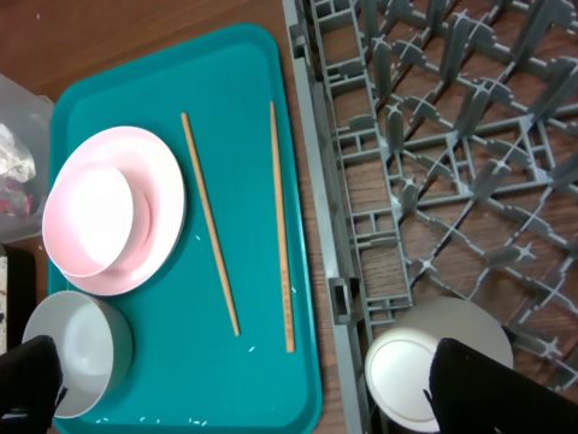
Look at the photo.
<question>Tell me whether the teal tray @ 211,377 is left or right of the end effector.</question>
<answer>Confirmed: left.</answer>
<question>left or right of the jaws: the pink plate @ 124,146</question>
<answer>Left, I think.</answer>
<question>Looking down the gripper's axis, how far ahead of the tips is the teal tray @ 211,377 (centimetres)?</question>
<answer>20.2 centimetres.</answer>
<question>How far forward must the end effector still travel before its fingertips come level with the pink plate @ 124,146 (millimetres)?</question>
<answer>It's 357 millimetres.</answer>
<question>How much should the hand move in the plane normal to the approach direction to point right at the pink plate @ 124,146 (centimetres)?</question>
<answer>Go 13.5 centimetres to the left and 4.0 centimetres down.</answer>
